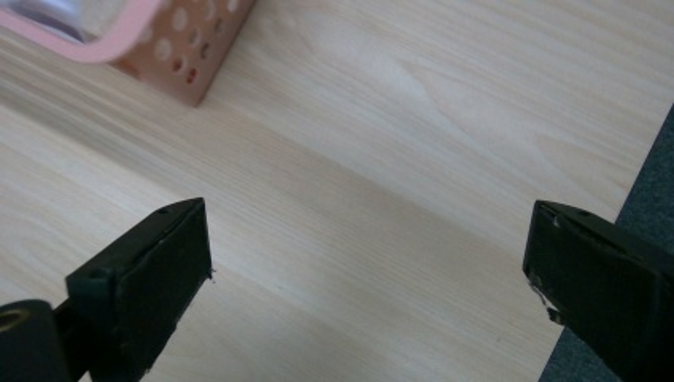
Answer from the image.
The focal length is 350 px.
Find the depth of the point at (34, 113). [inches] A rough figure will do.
8in

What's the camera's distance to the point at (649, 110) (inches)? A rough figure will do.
8in

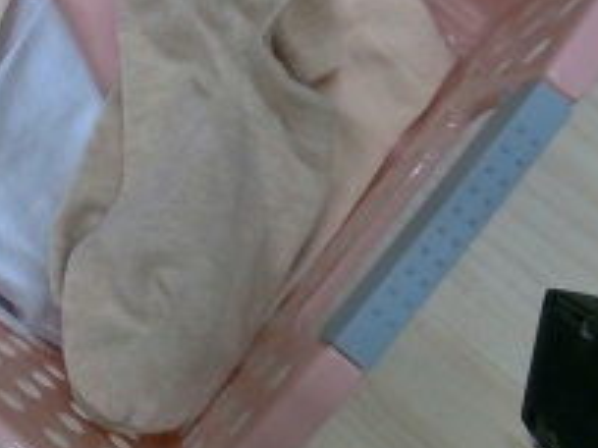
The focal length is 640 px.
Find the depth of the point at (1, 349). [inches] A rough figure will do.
7in

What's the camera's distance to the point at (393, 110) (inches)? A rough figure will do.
9in

